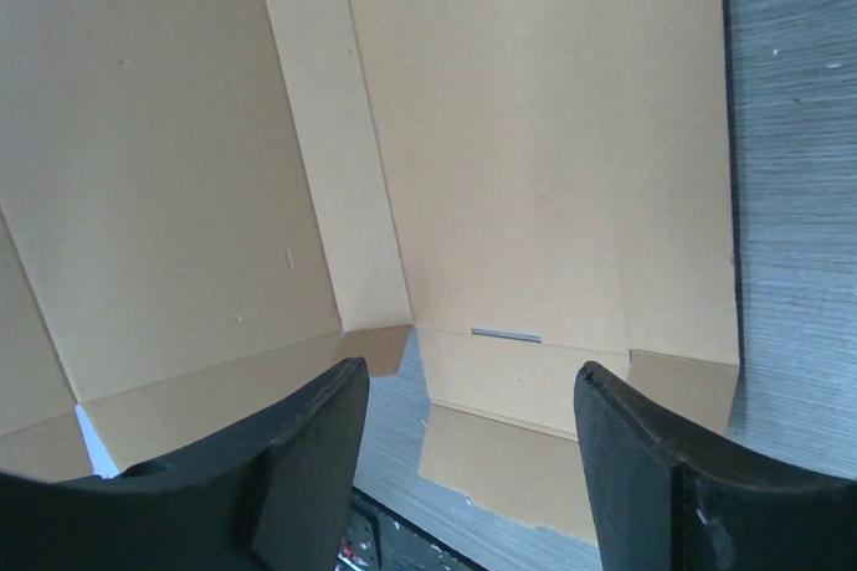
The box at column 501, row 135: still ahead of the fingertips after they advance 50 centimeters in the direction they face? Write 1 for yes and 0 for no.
0
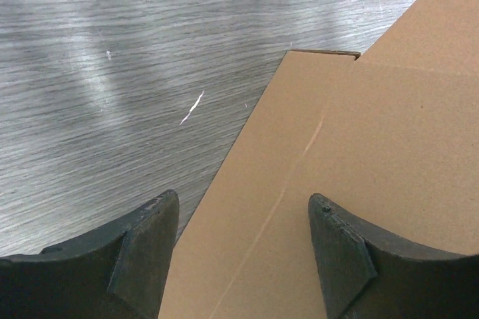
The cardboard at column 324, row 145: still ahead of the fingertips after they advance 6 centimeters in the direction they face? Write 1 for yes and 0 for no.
0
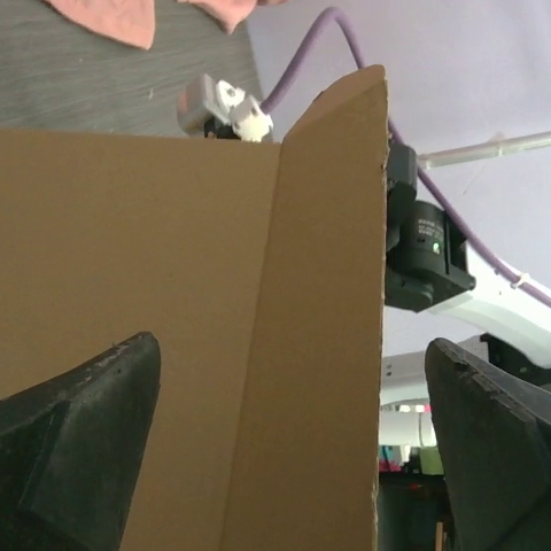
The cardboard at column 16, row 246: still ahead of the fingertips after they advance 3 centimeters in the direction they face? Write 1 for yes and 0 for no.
1
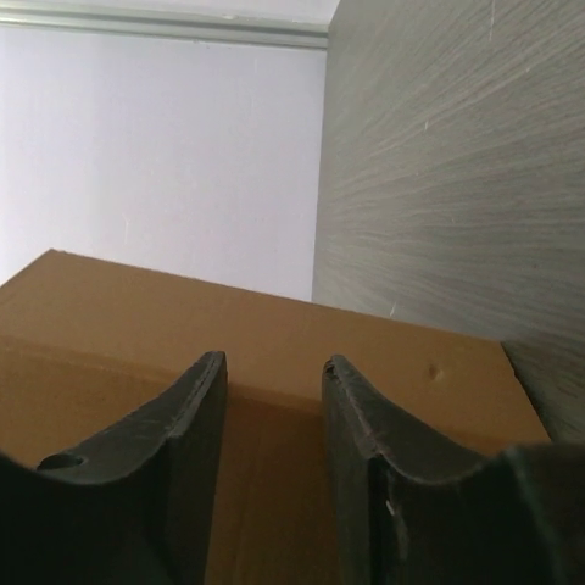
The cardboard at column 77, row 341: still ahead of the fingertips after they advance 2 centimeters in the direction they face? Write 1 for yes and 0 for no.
0
